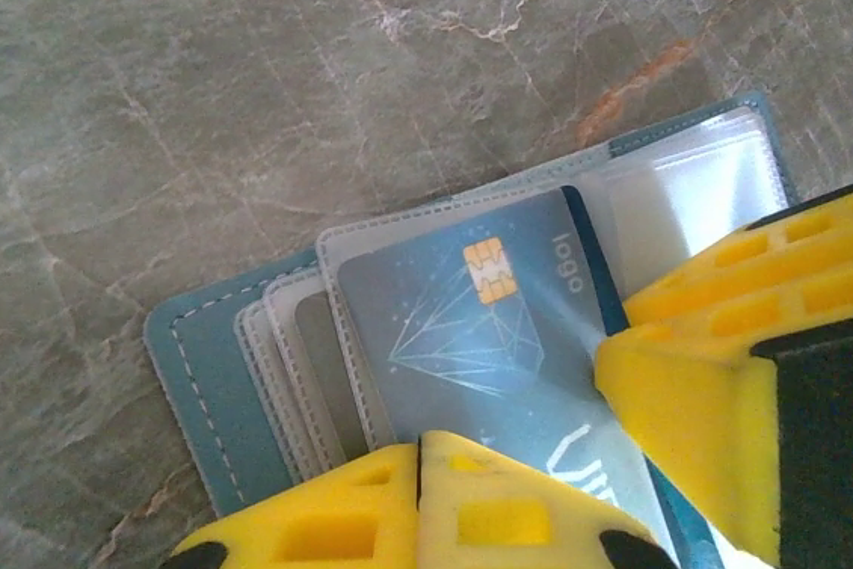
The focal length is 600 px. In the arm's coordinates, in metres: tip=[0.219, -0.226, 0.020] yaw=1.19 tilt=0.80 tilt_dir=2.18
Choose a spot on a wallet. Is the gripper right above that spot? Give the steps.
Wallet: at (203, 367)
Spot straight below the gripper: (396, 457)
Gap right in the image ≈ -0.033 m
Gap up in the image ≈ 0.016 m
Image right, in the arm's axes = (cos(yaw), sin(yaw)) = (cos(1.19), sin(1.19)) = (0.372, 0.928)
Image up, in the arm's axes = (-sin(yaw), cos(yaw)) = (-0.928, 0.372)
Move = gap right * image right + gap up * image up = -0.033 * (0.372, 0.928) + 0.016 * (-0.928, 0.372) = (-0.027, -0.025) m
New position = tip + move = (0.219, -0.226) + (-0.027, -0.025) = (0.192, -0.251) m
Distance to move = sqrt((-0.027)^2 + (-0.025)^2) = 0.037 m
Lined up (within 0.02 m)? 0.037 >= 0.02, so no
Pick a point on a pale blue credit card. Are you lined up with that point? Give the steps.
Pale blue credit card: at (459, 322)
Spot straight below the gripper: (396, 457)
Gap right in the image ≈ 0.009 m
Gap up in the image ≈ 0.024 m
Image right, in the arm's axes = (cos(yaw), sin(yaw)) = (cos(1.19), sin(1.19)) = (0.372, 0.928)
Image up, in the arm's axes = (-sin(yaw), cos(yaw)) = (-0.928, 0.372)
Move = gap right * image right + gap up * image up = 0.009 * (0.372, 0.928) + 0.024 * (-0.928, 0.372) = (-0.019, 0.017) m
New position = tip + move = (0.219, -0.226) + (-0.019, 0.017) = (0.200, -0.209) m
Distance to move = sqrt((-0.019)^2 + 0.017^2) = 0.025 m
Lined up (within 0.02 m)? 0.025 >= 0.02, so no
